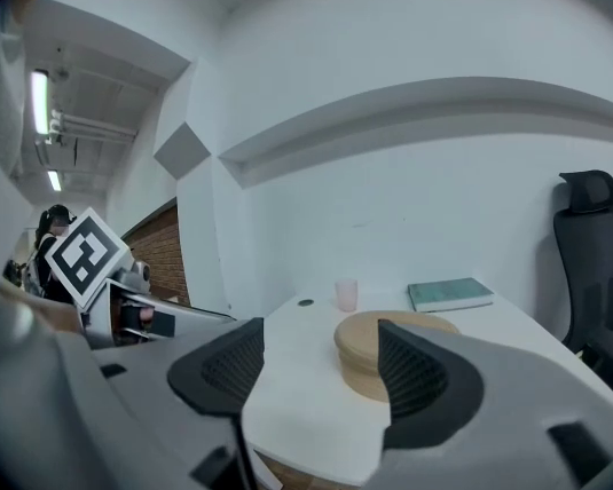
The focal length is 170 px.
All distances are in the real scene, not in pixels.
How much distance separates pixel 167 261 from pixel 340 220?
68.37 inches

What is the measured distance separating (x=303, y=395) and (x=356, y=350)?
0.138m

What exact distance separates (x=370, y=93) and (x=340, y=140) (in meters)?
0.229

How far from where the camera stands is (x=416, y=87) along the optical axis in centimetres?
39.1

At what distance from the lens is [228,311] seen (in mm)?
773

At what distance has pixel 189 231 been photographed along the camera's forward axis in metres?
0.874

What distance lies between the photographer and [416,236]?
22.60 inches

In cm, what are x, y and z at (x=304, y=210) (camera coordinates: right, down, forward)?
(-1.1, -15.6, 75.9)

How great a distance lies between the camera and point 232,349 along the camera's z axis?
0.066 m

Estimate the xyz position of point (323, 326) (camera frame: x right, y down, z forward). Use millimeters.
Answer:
(50, 247, 492)

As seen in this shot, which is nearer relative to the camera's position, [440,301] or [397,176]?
[440,301]

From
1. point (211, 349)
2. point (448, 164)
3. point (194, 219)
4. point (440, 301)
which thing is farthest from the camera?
point (194, 219)

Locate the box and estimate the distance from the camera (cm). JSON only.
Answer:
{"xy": [369, 349], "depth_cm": 22.9}

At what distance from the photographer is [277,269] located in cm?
85.6

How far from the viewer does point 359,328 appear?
0.289 meters

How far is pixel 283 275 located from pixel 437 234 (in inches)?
27.32

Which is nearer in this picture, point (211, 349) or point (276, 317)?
point (211, 349)

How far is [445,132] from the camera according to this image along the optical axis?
47.0cm
